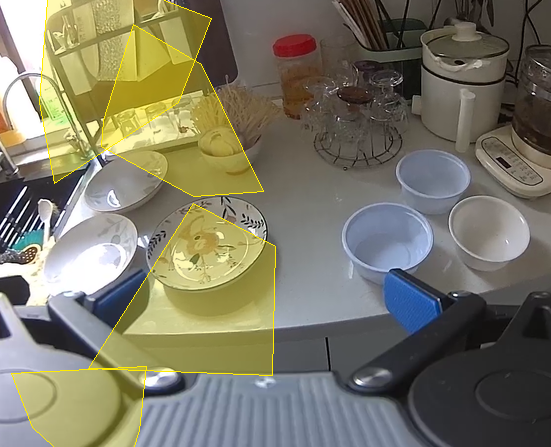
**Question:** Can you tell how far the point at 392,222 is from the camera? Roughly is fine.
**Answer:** About 19 in.

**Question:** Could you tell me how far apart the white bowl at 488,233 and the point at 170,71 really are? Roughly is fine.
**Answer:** Around 25 in, point to point.

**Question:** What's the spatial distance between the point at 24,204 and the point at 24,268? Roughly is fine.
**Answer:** Looks like 13 in.

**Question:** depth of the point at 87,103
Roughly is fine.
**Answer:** Looks like 28 in.

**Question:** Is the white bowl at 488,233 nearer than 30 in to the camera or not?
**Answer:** Yes

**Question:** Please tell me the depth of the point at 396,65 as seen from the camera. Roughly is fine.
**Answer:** I'd estimate 27 in.

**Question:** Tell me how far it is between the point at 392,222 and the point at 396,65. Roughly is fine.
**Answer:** Approximately 15 in.

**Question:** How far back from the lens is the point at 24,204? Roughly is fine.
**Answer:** I'd estimate 32 in.

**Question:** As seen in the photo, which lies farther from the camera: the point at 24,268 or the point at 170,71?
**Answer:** The point at 170,71 is the farther one.

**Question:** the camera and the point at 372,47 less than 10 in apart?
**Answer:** No

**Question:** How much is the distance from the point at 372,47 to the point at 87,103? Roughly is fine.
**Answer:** My estimate is 25 in.

